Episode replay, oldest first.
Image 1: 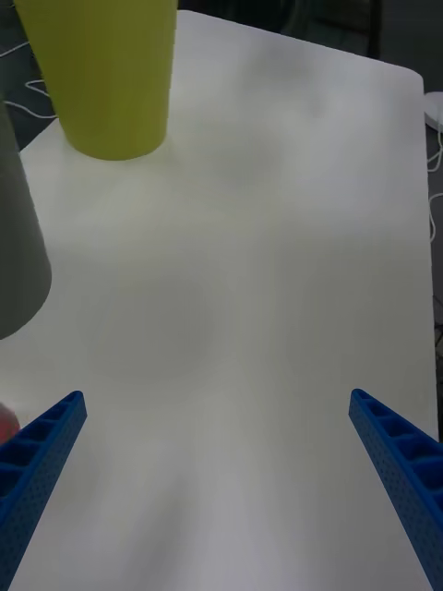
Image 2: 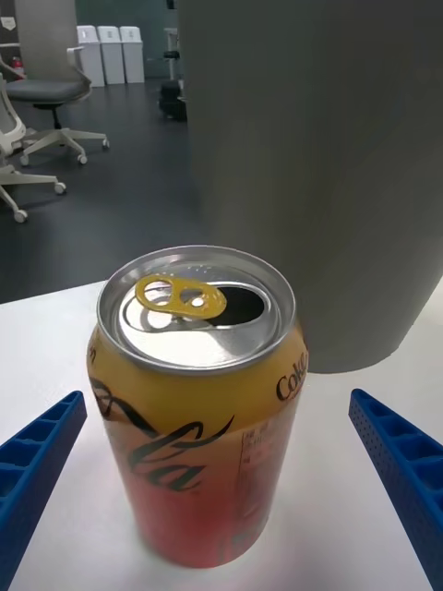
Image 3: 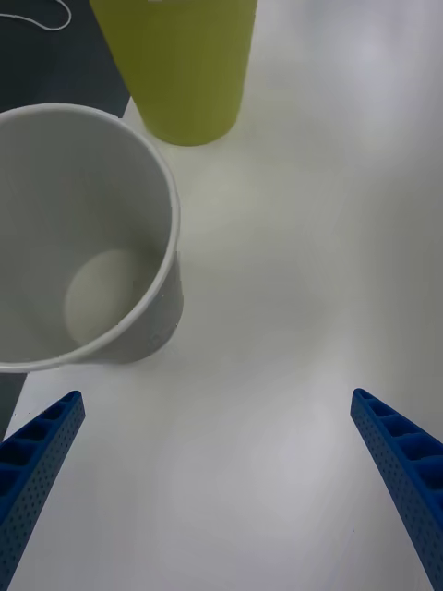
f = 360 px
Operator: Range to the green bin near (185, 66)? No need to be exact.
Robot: ~392 mm
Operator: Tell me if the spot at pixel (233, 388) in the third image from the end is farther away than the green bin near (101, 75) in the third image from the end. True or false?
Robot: false
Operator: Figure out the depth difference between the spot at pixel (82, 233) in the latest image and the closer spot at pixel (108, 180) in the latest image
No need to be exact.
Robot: ~89 mm
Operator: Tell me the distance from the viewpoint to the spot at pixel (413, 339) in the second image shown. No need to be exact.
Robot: ~271 mm
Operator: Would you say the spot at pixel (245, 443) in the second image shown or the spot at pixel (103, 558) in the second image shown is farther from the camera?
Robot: the spot at pixel (103, 558) in the second image shown
